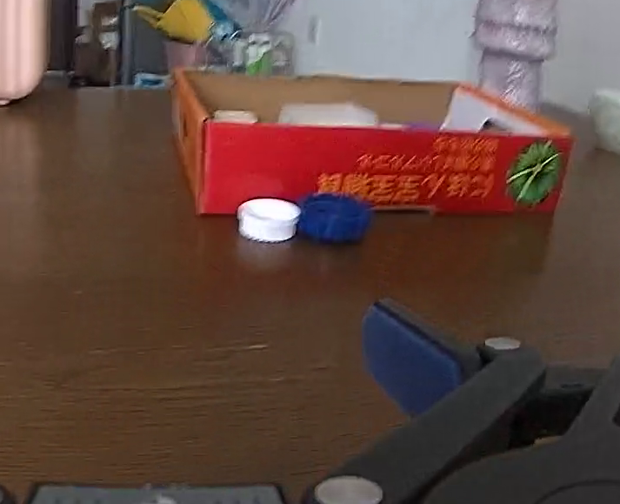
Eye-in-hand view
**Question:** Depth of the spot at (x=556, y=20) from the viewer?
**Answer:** About 35.2 inches.

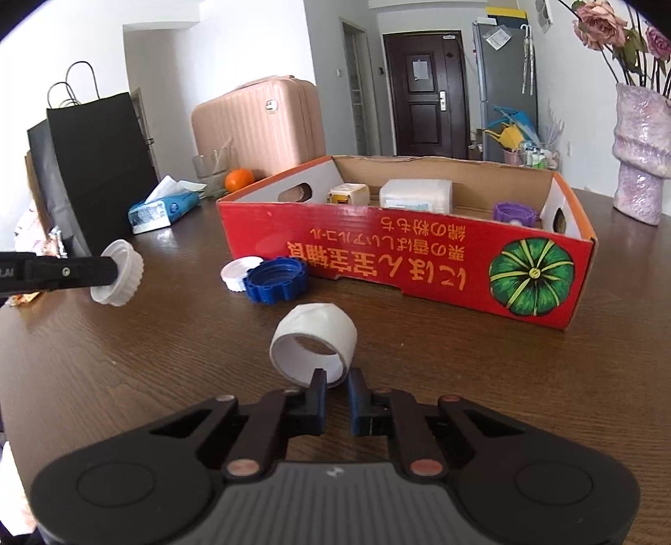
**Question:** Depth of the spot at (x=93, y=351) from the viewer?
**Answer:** About 9.1 inches.

